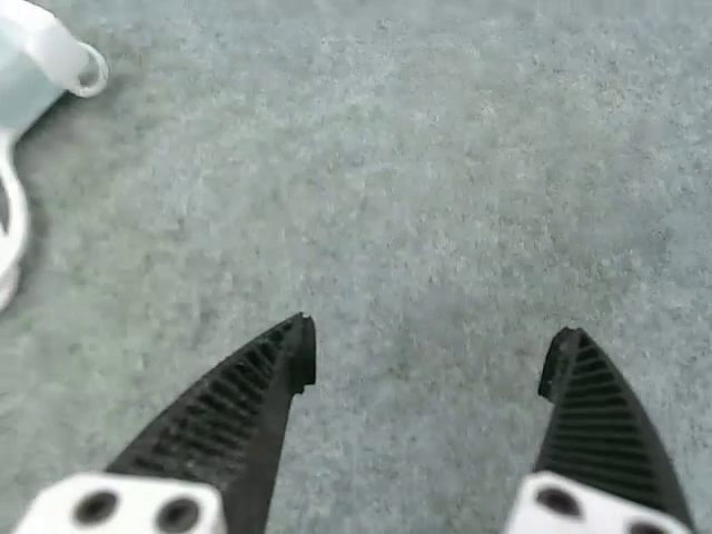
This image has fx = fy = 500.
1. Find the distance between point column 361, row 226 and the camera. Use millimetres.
Around 211 mm
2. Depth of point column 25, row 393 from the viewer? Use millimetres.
Around 180 mm
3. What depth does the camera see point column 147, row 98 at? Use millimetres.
Around 222 mm
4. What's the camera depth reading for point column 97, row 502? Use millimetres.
Around 74 mm
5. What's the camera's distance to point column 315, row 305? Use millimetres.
Around 199 mm
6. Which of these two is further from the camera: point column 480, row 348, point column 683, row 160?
Point column 683, row 160
